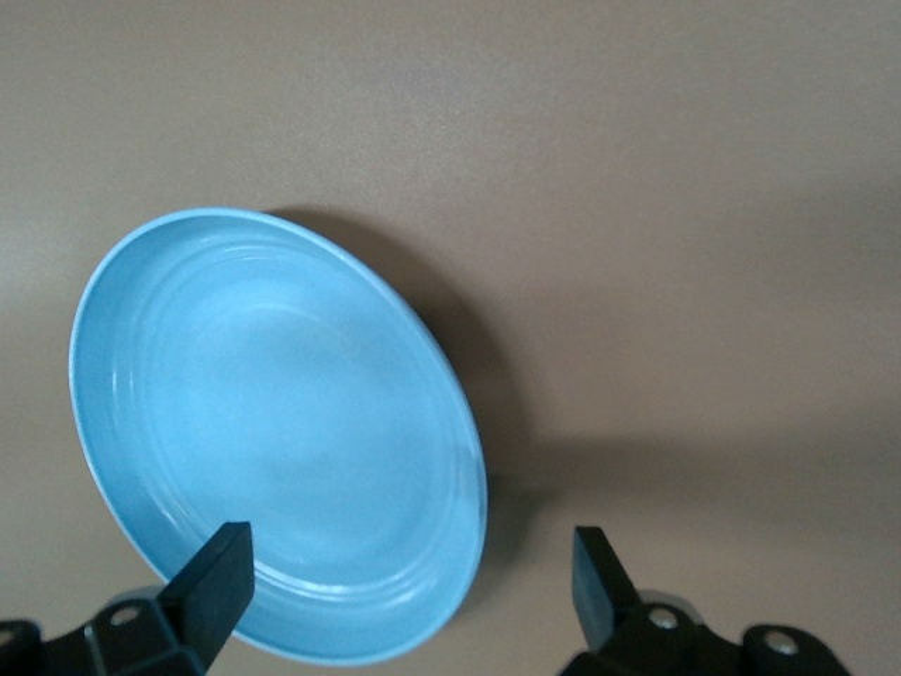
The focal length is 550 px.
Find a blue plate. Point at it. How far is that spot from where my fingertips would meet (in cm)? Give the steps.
Where the fingertips would meet: at (418, 538), depth ≈ 16.4 cm
Blue plate: at (255, 380), depth ≈ 22.9 cm
Ahead = object depth − fingertip depth = 22.9 − 16.4 = 6.5 cm
Right of the fingertips ≈ -7.3 cm
Down from the fingertips ≈ -4.3 cm
Distance = √(ahead² + right² + down²) = √(6.5² + (-7.3)² + (-4.3)²) = 10.7 cm
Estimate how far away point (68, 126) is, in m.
0.238
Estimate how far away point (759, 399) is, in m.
0.171
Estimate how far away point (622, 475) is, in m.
0.193
